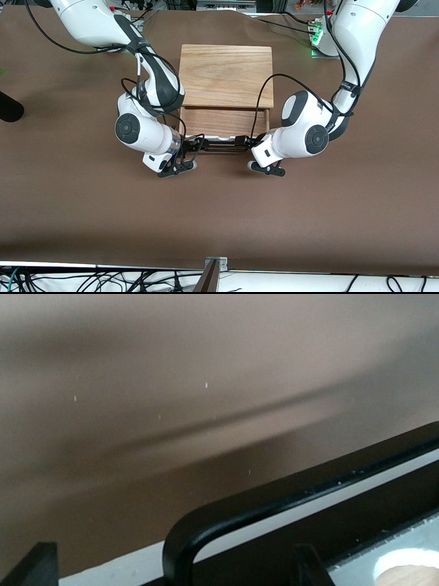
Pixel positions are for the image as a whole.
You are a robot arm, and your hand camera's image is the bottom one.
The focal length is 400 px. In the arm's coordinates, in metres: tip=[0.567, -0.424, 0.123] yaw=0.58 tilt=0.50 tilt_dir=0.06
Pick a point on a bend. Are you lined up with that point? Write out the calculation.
Bend: pixel (181, 561)
Going straight down, the gripper lands at: (174, 552)
Gap right in the picture: about -0.004 m
Gap up in the picture: about 0.011 m, after correcting for the viewing angle (in raw pixels, the point is below the landing spot)
Picture right, in the arm's axes = (cos(yaw), sin(yaw)) = (cos(0.58), sin(0.58)) = (0.836, 0.548)
Picture up, in the arm's axes = (-sin(yaw), cos(yaw)) = (-0.548, 0.836)
Move = gap right * picture right + gap up * picture up = -0.004 * (0.836, 0.548) + 0.011 * (-0.548, 0.836) = (-0.009, 0.007) m
Target = tip + move = (0.567, -0.424) + (-0.009, 0.007) = (0.558, -0.417) m
Length of the move = sqrt((-0.009)^2 + 0.007^2) = 0.011 m
Lined up (within 0.02 m)? 0.011 < 0.02, so yes
